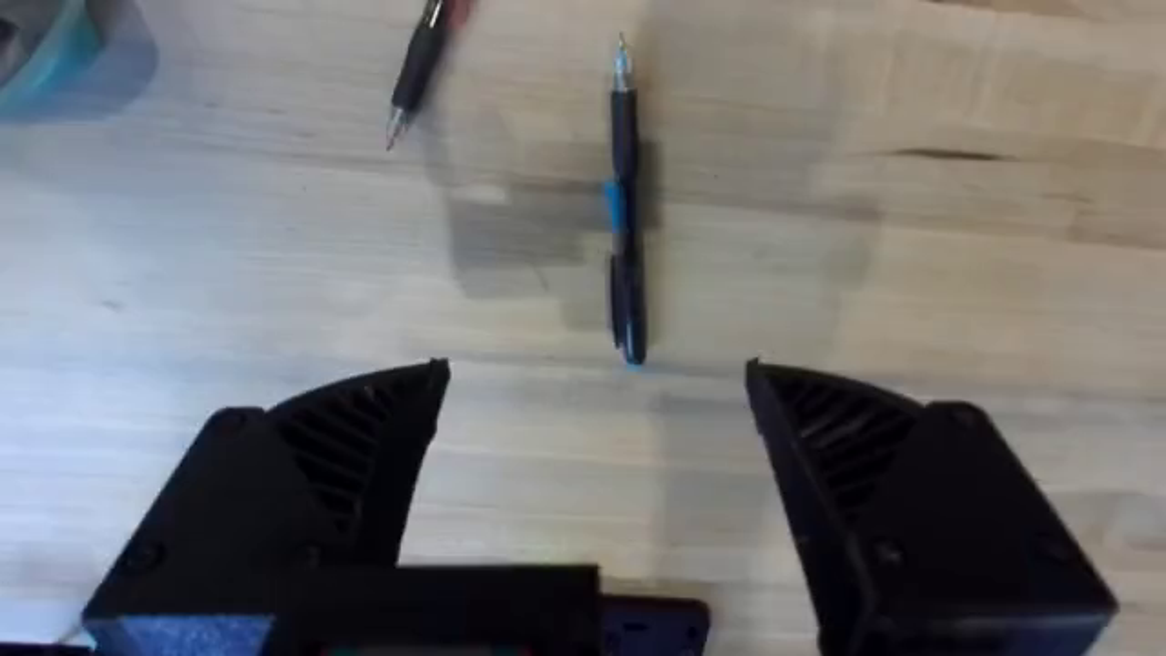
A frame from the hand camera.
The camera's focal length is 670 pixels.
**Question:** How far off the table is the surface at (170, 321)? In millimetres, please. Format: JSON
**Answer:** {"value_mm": 0}

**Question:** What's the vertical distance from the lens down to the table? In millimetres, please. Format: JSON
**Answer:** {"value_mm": 292}

